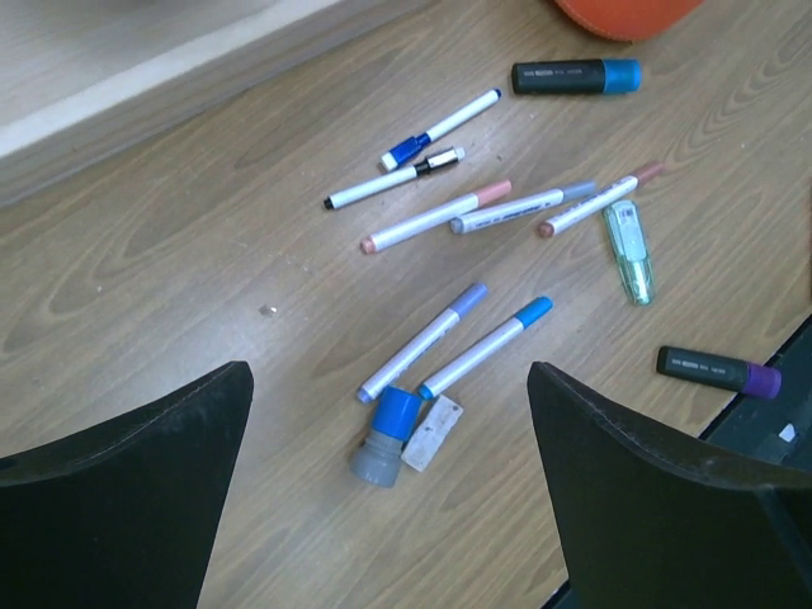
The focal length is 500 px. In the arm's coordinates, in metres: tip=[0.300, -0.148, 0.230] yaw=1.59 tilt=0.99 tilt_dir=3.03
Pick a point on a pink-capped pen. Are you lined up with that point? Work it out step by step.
Pink-capped pen: at (472, 202)
Where the gripper would land if lowered vertically: (342, 368)
Gap right in the image ~ 0.095 m
Gap up in the image ~ 0.123 m
Image right, in the arm's axes = (cos(yaw), sin(yaw)) = (cos(1.59), sin(1.59)) = (-0.019, 1.000)
Image up, in the arm's axes = (-sin(yaw), cos(yaw)) = (-1.000, -0.019)
Move = gap right * image right + gap up * image up = 0.095 * (-0.019, 1.000) + 0.123 * (-1.000, -0.019) = (-0.125, 0.093) m
Goal = tip + move = (0.300, -0.148) + (-0.125, 0.093) = (0.175, -0.055) m
Distance to move = sqrt((-0.125)**2 + 0.093**2) = 0.156 m
Lined up (within 0.02 m)? 0.156 >= 0.02, so no
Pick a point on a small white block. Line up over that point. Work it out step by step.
Small white block: at (444, 415)
Where the gripper would land if lowered vertically: (342, 368)
Gap right in the image ~ 0.072 m
Gap up in the image ~ -0.034 m
Image right, in the arm's axes = (cos(yaw), sin(yaw)) = (cos(1.59), sin(1.59)) = (-0.019, 1.000)
Image up, in the arm's axes = (-sin(yaw), cos(yaw)) = (-1.000, -0.019)
Move = gap right * image right + gap up * image up = 0.072 * (-0.019, 1.000) + (-0.034) * (-1.000, -0.019) = (0.033, 0.073) m
Goal = tip + move = (0.300, -0.148) + (0.033, 0.073) = (0.333, -0.075) m
Distance to move = sqrt(0.033**2 + 0.073**2) = 0.080 m
Lined up before moving (within 0.02 m)? 0.080 >= 0.02, so no
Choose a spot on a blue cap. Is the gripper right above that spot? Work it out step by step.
Blue cap: at (624, 72)
Where the gripper would land if lowered vertically: (342, 368)
Gap right in the image ~ 0.222 m
Gap up in the image ~ 0.234 m
Image right, in the arm's axes = (cos(yaw), sin(yaw)) = (cos(1.59), sin(1.59)) = (-0.019, 1.000)
Image up, in the arm's axes = (-sin(yaw), cos(yaw)) = (-1.000, -0.019)
Move = gap right * image right + gap up * image up = 0.222 * (-0.019, 1.000) + 0.234 * (-1.000, -0.019) = (-0.238, 0.218) m
Goal = tip + move = (0.300, -0.148) + (-0.238, 0.218) = (0.062, 0.070) m
Distance to move = sqrt((-0.238)**2 + 0.218**2) = 0.323 m
Lined up (within 0.02 m)? 0.323 >= 0.02, so no
